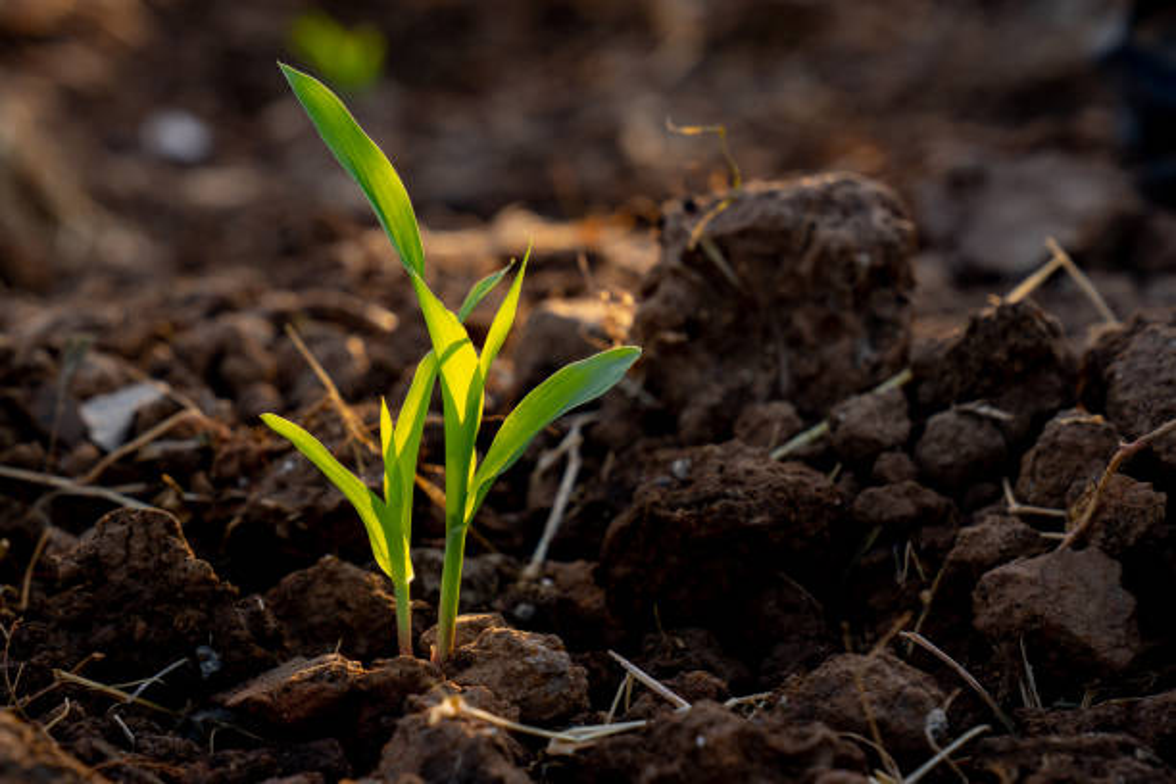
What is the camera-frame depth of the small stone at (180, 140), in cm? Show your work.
Edge pixels: (140, 136), (212, 136)
Real size across the line of sight: about 5.0 cm
Size in the image = 212 - 140 = 72 px
Focal length: about 3230 px
Distance from the camera = focal length * real size / size in the image = 3230 * 5.0 / 72 = 224.3 cm
